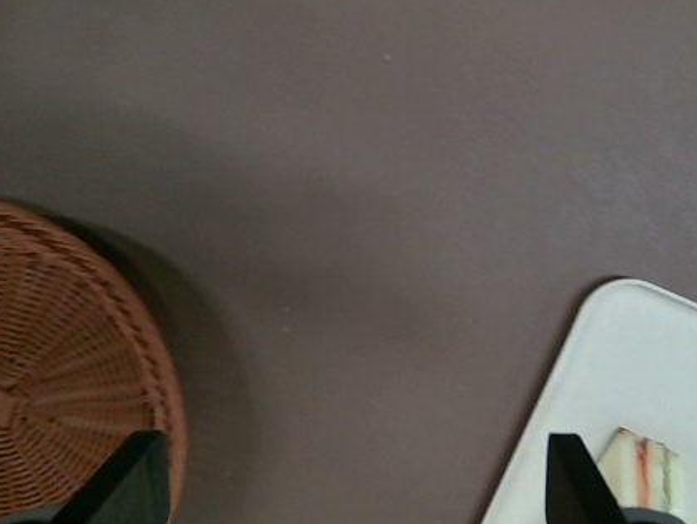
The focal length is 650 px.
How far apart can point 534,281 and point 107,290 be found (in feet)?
0.89

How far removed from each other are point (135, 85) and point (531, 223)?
28.4cm

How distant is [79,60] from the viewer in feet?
1.48

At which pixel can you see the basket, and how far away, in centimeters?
(0, 375), 47.4 centimeters

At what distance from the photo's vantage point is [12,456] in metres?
0.48

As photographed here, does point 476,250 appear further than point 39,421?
No

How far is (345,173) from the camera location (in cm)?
43.6

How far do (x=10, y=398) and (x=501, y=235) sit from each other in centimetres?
35.8

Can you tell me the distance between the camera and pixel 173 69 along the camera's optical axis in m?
0.44

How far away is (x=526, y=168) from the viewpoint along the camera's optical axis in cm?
41.9

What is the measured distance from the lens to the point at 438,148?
1.396 ft

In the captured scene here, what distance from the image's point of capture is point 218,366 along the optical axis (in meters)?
0.47

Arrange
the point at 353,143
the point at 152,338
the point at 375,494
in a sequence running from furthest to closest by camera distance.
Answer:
the point at 375,494, the point at 353,143, the point at 152,338

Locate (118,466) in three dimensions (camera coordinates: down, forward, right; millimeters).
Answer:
(40, 135, -45)

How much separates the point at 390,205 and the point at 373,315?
76 mm

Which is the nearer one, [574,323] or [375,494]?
[574,323]

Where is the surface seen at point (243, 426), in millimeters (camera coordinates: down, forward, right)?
(116, 470, -73)

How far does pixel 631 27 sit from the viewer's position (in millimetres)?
397
